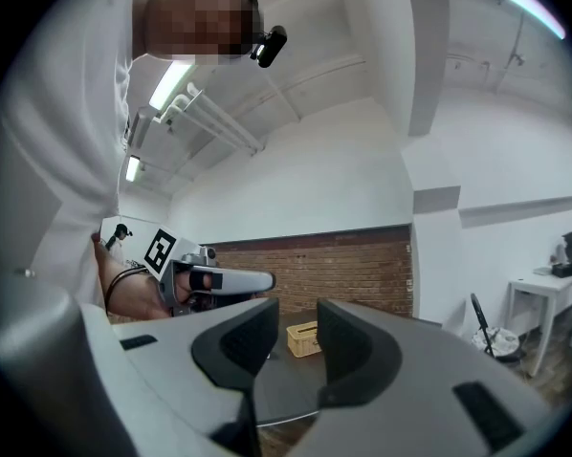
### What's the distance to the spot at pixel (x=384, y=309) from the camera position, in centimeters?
102.5 cm

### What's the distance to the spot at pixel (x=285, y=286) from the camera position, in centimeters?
160.0 cm

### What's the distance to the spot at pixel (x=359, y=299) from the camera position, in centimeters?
116.2 cm

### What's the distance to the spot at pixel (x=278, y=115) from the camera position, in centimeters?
173.9 cm

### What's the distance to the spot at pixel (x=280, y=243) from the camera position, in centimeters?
172.3 cm

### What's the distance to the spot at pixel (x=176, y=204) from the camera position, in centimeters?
374.7 cm

